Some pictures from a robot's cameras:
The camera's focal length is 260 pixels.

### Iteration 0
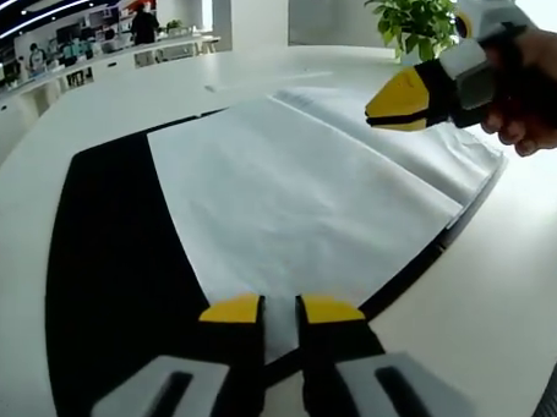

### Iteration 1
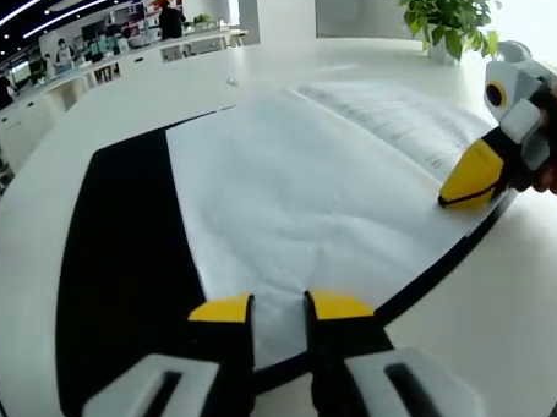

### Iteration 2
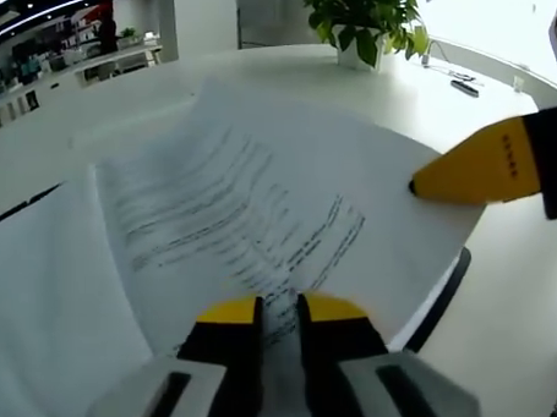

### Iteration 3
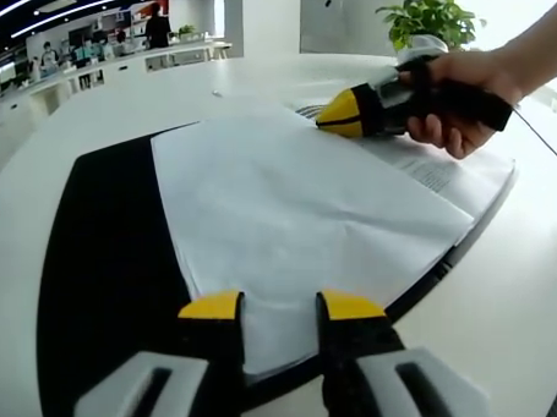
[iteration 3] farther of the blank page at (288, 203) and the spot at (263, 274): The blank page at (288, 203)
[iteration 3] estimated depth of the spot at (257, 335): 4.4 inches
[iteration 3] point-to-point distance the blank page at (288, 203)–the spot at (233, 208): 1.6 inches
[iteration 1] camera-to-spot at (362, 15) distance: 91.5 inches
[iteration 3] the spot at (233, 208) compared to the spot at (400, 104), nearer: The spot at (233, 208)
